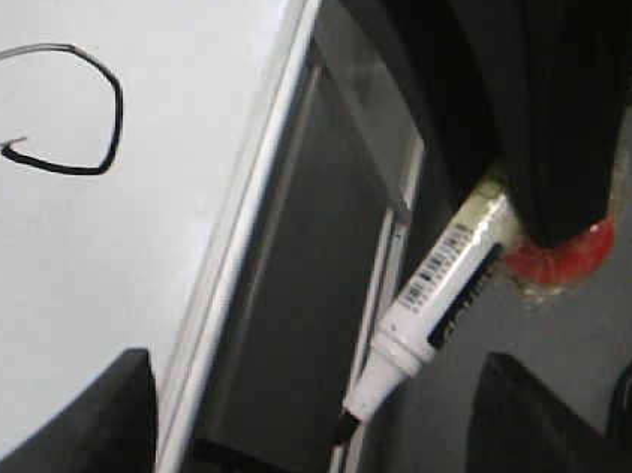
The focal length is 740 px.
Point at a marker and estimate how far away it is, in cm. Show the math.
Pixel: (453, 276)
Edge pixels: (334, 442), (507, 198)
Size in the image = sqrt((507 - 334)^2 + (442 - 198)^2) = 299 px
True size: about 7.1 cm
Depth = focal length * true size / size in the image = 740 * 7.1 / 299 = 17.6 cm
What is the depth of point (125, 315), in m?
0.347
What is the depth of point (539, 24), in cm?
13.2
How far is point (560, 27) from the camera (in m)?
0.138
